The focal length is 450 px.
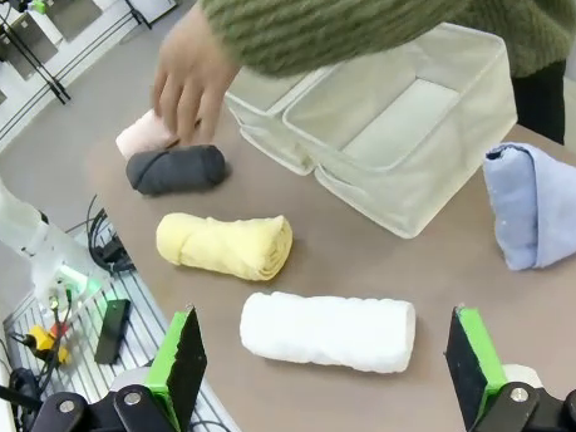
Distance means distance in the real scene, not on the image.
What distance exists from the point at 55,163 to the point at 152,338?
271.7cm

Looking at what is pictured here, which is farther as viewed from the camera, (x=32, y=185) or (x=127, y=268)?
(x=32, y=185)

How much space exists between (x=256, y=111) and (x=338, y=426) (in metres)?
0.459

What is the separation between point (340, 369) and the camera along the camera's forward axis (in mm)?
546

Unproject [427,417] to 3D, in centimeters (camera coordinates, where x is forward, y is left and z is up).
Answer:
(46.8, -15.6, -23.2)

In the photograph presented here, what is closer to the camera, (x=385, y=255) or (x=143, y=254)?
(x=385, y=255)

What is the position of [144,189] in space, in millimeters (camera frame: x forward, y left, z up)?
(865, 282, 51)

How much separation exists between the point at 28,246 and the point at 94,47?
3.755 metres

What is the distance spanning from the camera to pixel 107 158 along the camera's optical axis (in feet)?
3.498

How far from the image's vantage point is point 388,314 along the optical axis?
0.477 meters

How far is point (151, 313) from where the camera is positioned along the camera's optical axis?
3.015 ft

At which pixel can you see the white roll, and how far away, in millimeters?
(328,329), 498 millimeters

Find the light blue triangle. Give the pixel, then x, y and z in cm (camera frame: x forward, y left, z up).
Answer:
(547, 205), at (42.1, -27.0, 0.9)

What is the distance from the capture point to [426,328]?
52.9cm

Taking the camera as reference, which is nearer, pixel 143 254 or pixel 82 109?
pixel 143 254

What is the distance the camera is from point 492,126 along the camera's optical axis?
589mm

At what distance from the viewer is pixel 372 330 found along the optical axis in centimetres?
47.3

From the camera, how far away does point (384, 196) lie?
549mm

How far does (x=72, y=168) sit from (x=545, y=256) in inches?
120.21
